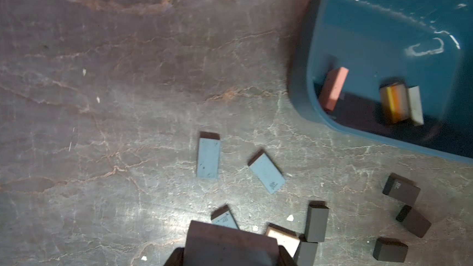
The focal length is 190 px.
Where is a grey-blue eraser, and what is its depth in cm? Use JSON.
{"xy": [208, 144], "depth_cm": 21.2}
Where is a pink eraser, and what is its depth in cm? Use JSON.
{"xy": [336, 76], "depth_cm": 20.3}
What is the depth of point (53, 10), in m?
0.186
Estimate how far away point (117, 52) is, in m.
0.198
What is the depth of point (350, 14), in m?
0.218
